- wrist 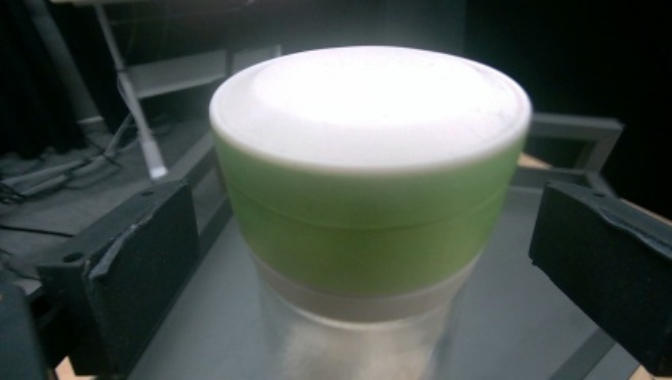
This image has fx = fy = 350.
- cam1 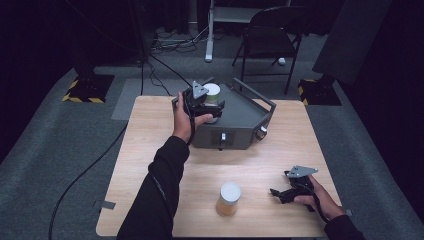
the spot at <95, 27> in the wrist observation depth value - 5 feet
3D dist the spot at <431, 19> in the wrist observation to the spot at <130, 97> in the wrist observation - 4 feet
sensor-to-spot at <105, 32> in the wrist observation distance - 4 feet
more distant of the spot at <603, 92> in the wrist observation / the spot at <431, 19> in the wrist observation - the spot at <431, 19> in the wrist observation
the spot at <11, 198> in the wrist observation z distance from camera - 4 feet
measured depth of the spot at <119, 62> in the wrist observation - 5 feet
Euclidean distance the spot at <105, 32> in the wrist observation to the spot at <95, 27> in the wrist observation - 1 foot
